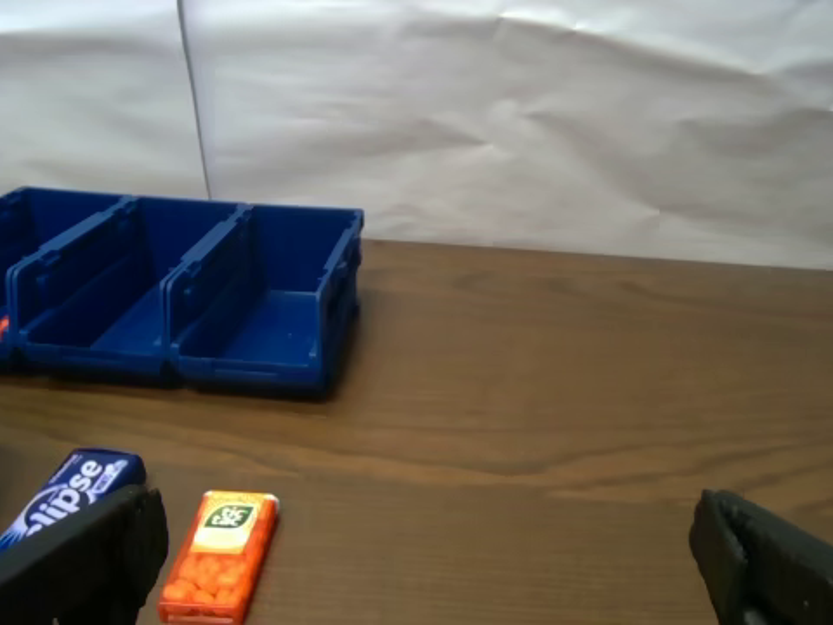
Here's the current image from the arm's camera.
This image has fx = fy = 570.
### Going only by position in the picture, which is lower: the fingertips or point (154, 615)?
Point (154, 615)

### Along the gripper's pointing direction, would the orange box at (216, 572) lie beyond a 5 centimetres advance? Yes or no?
Yes

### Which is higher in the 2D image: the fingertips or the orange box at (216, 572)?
The fingertips

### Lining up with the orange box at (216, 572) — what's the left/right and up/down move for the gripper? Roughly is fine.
Left 10 centimetres, down 15 centimetres

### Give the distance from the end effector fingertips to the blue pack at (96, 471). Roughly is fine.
~26 centimetres

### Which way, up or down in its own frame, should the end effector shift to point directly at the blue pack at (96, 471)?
Down

